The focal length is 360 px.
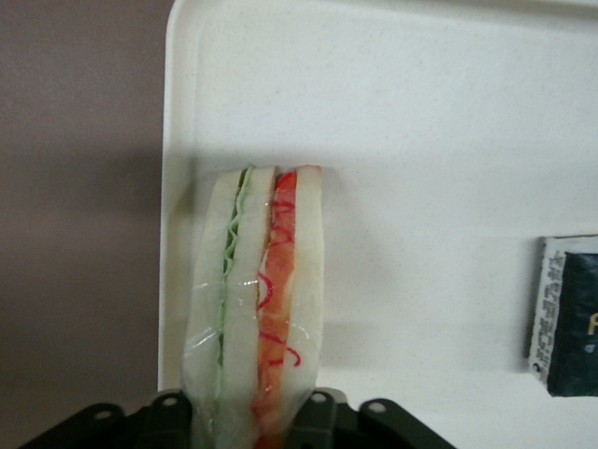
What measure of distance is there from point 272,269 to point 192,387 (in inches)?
1.84

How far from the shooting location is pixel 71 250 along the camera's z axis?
0.622ft

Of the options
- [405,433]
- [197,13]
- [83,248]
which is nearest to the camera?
[405,433]

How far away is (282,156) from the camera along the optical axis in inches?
6.87

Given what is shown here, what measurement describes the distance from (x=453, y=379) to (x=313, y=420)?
0.128m

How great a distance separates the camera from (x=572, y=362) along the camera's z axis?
6.40 inches

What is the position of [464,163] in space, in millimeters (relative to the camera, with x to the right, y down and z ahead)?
(78, -32, 173)

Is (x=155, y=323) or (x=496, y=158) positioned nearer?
(x=496, y=158)

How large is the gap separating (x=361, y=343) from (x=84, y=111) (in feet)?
0.596

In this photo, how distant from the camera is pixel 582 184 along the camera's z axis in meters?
0.173

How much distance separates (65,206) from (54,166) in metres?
0.021

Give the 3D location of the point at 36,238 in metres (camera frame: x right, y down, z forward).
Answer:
(-0.139, 0.005, 0.189)

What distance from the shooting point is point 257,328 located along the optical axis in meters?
0.123

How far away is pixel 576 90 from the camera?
0.540 ft

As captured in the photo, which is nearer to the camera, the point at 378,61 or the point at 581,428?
the point at 378,61

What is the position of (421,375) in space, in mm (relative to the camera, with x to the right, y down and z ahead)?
(66, 80, 197)

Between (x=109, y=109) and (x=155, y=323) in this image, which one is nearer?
(x=109, y=109)

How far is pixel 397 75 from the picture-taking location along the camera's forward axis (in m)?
0.166

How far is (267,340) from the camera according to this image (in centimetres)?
12.1

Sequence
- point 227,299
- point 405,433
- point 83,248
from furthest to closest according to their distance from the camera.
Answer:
point 83,248
point 227,299
point 405,433

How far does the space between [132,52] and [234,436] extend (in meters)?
0.167

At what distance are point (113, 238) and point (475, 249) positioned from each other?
18.5 cm

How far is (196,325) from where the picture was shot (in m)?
0.125
